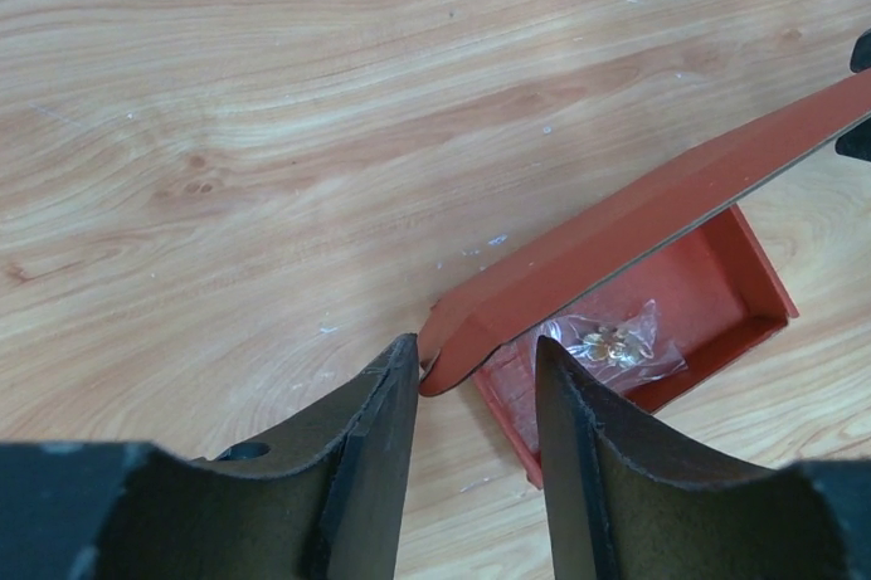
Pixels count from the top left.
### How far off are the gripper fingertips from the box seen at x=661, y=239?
5.8 cm

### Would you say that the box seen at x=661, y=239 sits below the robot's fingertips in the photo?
no

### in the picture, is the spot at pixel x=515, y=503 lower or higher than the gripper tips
lower

